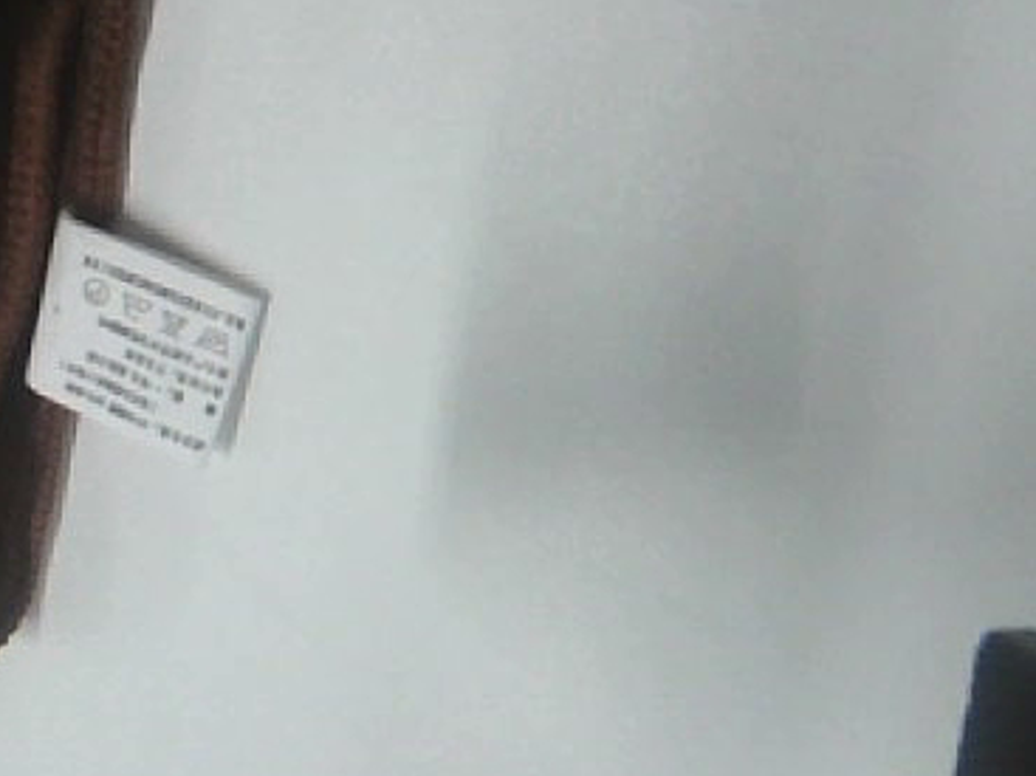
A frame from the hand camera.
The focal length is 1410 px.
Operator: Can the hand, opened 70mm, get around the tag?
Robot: yes
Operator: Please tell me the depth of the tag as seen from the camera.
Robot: 187mm
